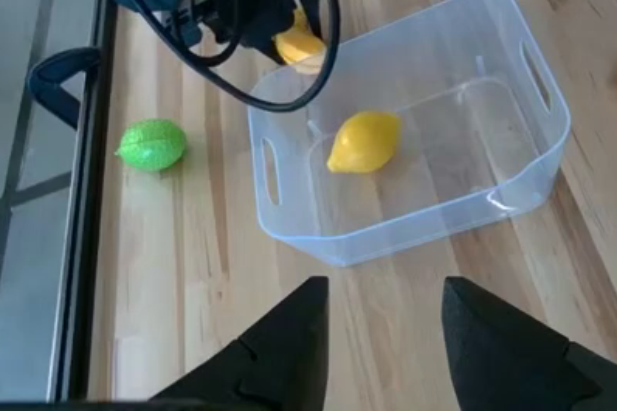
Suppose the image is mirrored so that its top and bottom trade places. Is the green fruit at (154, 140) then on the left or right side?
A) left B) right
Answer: A
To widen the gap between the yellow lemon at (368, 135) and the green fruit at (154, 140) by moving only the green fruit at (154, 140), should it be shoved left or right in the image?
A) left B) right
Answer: A
